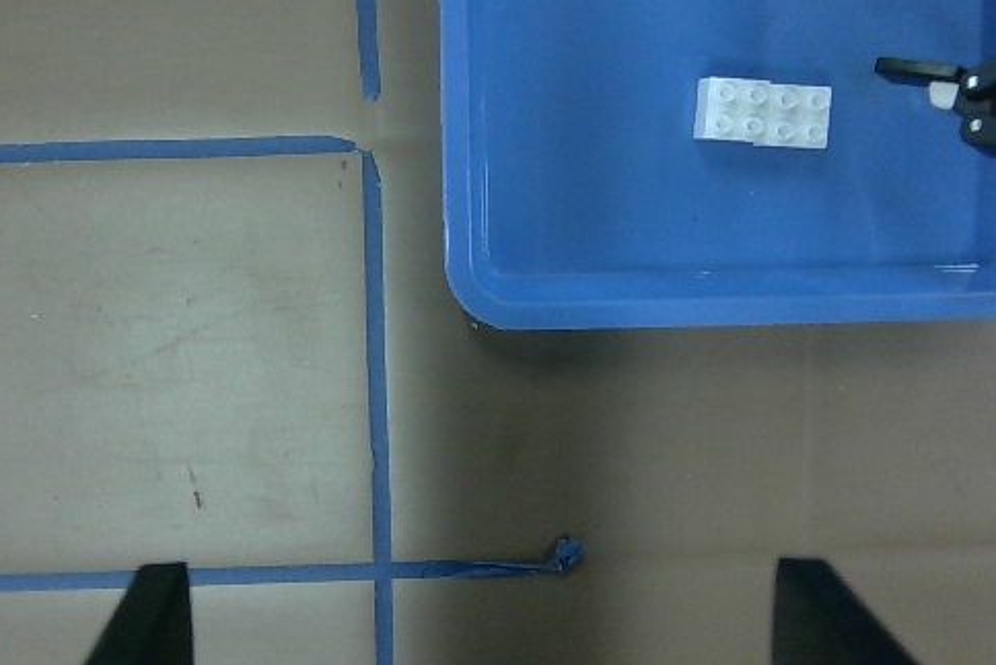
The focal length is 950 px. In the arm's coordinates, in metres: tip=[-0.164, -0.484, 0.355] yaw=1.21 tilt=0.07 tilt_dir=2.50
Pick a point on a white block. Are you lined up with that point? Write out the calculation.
White block: pixel (758, 112)
Where the gripper would land: (428, 304)
Gap right in the image ≈ 0.172 m
Gap up in the image ≈ 0.099 m
Image right, in the arm's axes = (cos(yaw), sin(yaw)) = (cos(1.21), sin(1.21)) = (0.353, 0.936)
Image up, in the arm's axes = (-sin(yaw), cos(yaw)) = (-0.936, 0.353)
Move = gap right * image right + gap up * image up = 0.172 * (0.353, 0.936) + 0.099 * (-0.936, 0.353) = (-0.032, 0.196) m
Target = tip + move = (-0.164, -0.484) + (-0.032, 0.196) = (-0.196, -0.288) m
Length of the move = sqrt((-0.032)^2 + 0.196^2) = 0.199 m
Lined up (within 0.02 m)? 0.199 >= 0.02, so no
